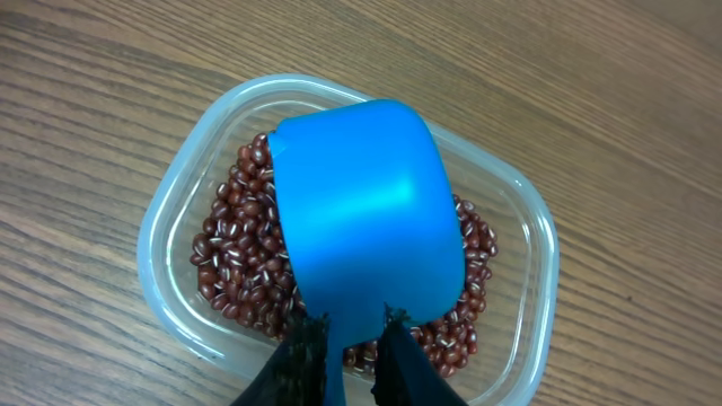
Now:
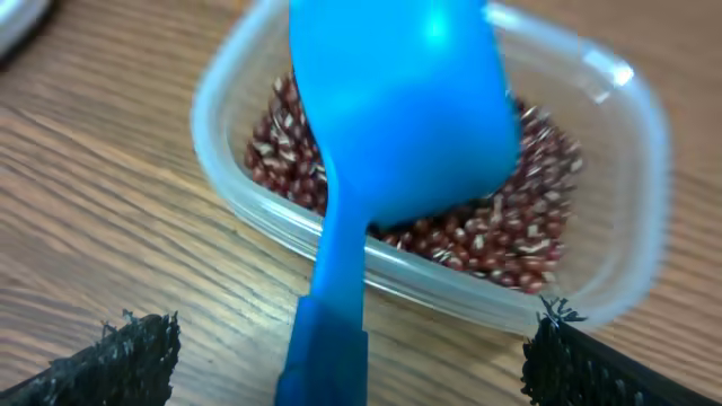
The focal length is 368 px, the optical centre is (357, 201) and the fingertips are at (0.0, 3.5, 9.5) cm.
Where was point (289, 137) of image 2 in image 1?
[232, 246]
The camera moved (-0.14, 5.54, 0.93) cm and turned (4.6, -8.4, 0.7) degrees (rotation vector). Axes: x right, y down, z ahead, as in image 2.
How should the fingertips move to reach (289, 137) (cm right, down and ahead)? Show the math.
In image 1: (232, 246)
Lens distortion: small
Corrected for the turn = (232, 246) rotated by (-4.6, 8.4, -0.7) degrees = (289, 275)
Parallax in y = 275 - 137 = 138 px
Pixels from centre = 275 - 201 = 74 px
Depth = (focal length * move down - pixels from centre * move ahead) / parallax = (368 * 5.54 - 74 * 0.93) / 138 = (2038.72 - 68.82) / 138 = 1969.9 / 138 = 14.3 cm
Right of the camera = (x - centre x) * depth / focal length = (289 - 357) * 14.3 / 368 = -2.6 cm
Down from the camera = (y - centre y) * depth / focal length = (137 - 201) * 14.3 / 368 = -2.5 cm
From the fingertips = (right, down, depth) - fingertips = (-2.6, -2.5, 14.3) - (0.0, 3.5, 9.5) = (-2.6, -6.0, 4.8) cm
Between the fingers? no
